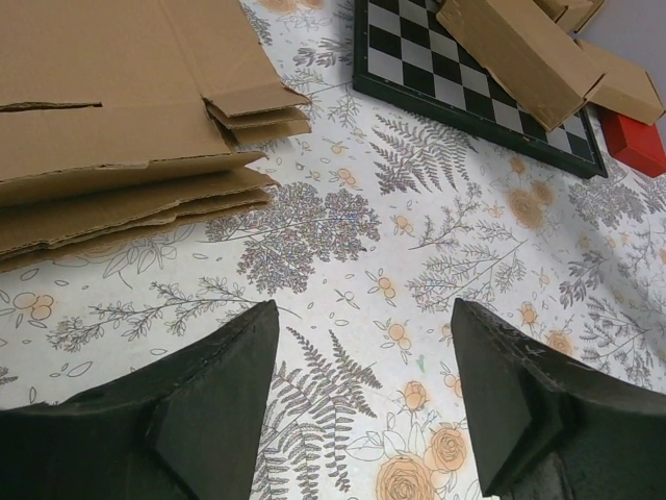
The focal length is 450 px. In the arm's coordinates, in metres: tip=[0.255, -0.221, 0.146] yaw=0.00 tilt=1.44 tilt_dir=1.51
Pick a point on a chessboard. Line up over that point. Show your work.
Chessboard: pixel (417, 72)
Where the gripper would land: (266, 401)
Error right in the image: about 0.100 m
Error up in the image: about 0.314 m
Image right, in the arm's axes = (cos(yaw), sin(yaw)) = (cos(0.00), sin(0.00)) = (1.000, 0.000)
Image up, in the arm's axes = (-sin(yaw), cos(yaw)) = (0.000, 1.000)
Move = error right * image right + error up * image up = 0.100 * (1.000, 0.000) + 0.314 * (0.000, 1.000) = (0.100, 0.314) m
Goal = tip + move = (0.255, -0.221) + (0.100, 0.314) = (0.355, 0.093) m
Length of the move = sqrt(0.100^2 + 0.314^2) = 0.330 m
Lined up before the move (within 0.02 m)? 0.330 >= 0.02, so no
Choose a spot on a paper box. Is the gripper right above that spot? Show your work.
Paper box: pixel (96, 96)
Where the gripper would land: (266, 401)
Error right in the image: about -0.132 m
Error up in the image: about 0.160 m
Image right, in the arm's axes = (cos(yaw), sin(yaw)) = (cos(0.00), sin(0.00)) = (1.000, 0.000)
Image up, in the arm's axes = (-sin(yaw), cos(yaw)) = (0.000, 1.000)
Move = error right * image right + error up * image up = -0.132 * (1.000, 0.000) + 0.160 * (0.000, 1.000) = (-0.132, 0.160) m
Goal = tip + move = (0.255, -0.221) + (-0.132, 0.160) = (0.123, -0.061) m
Length of the move = sqrt((-0.132)^2 + 0.160^2) = 0.207 m
Lined up (within 0.02 m)? 0.207 >= 0.02, so no
